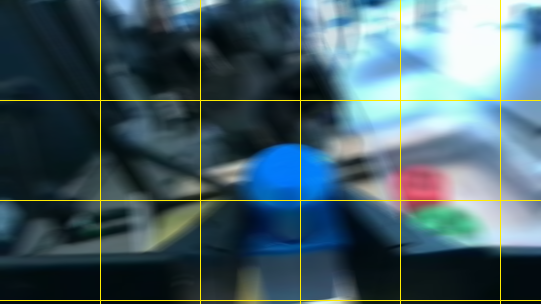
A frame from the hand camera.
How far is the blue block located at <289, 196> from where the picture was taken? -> 0.07 m
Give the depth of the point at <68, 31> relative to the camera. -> 3.13 m
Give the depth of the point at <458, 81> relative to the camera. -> 2.59 m
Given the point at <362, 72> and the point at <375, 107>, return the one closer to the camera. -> the point at <375, 107>
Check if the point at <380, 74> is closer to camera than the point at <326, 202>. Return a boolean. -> false
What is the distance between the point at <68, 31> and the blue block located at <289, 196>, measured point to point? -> 4.07 m
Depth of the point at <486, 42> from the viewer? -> 3.16 m
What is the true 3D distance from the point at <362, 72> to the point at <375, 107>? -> 1.00 m
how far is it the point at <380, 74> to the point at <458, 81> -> 0.81 m
